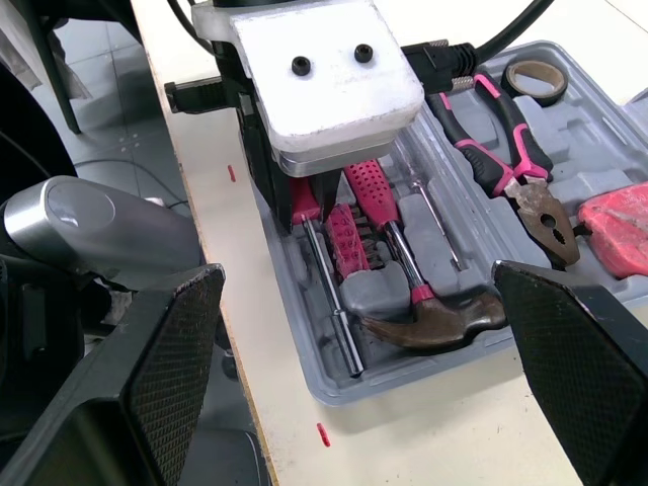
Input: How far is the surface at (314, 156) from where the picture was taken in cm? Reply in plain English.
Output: The z-distance from the camera to the surface at (314, 156) is 11.5 centimetres.
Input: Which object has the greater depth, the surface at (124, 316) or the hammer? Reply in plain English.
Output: Between the surface at (124, 316) and the hammer, the one lying at greater depth is the hammer.
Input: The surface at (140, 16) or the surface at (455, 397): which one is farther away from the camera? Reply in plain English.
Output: Of the two, the surface at (140, 16) and the surface at (455, 397), the farther is the surface at (140, 16).
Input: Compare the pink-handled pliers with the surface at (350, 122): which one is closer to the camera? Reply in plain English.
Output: Of the surface at (350, 122) and the pink-handled pliers, the one nearer the lens is the surface at (350, 122).
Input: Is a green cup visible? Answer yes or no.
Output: no
